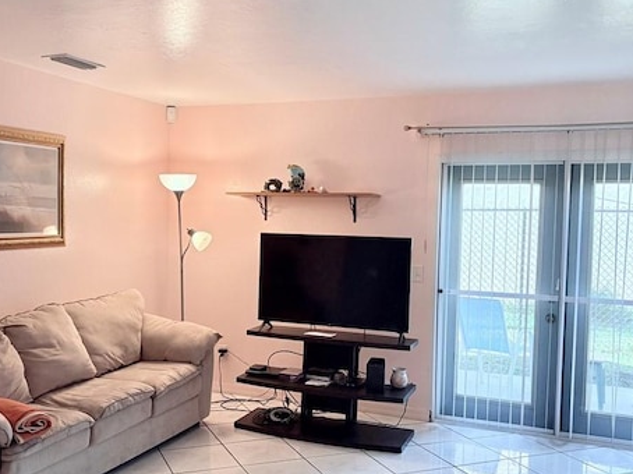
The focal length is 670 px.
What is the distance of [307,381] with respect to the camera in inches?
180

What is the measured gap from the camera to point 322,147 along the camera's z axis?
5.15 m

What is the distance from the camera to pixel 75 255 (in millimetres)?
4600

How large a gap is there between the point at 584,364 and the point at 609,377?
0.17 meters

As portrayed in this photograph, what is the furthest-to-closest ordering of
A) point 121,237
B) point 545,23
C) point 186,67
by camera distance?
point 121,237
point 186,67
point 545,23

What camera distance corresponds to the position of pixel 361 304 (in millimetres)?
4556

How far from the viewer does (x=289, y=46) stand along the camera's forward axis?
11.6 ft

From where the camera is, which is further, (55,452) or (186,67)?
(186,67)

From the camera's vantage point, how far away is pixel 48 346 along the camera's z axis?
372cm

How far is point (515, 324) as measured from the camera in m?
4.64

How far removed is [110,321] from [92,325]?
0.17m

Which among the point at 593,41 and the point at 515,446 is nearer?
the point at 593,41

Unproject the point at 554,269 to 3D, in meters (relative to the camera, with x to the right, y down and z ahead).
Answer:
(1.60, 0.22, 4.57)

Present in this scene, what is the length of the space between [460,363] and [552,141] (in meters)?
1.65

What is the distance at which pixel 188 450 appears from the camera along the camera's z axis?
163 inches

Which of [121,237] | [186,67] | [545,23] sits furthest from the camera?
[121,237]

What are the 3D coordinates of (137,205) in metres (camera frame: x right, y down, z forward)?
(-1.43, -0.25, 5.28)

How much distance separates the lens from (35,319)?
3.78 metres

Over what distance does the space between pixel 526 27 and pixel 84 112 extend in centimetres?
302

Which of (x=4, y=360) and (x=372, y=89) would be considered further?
(x=372, y=89)

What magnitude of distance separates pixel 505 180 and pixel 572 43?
53.9 inches

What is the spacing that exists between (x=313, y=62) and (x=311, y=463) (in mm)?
2396

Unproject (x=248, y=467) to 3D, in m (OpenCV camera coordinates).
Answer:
(-0.40, 1.37, 3.91)
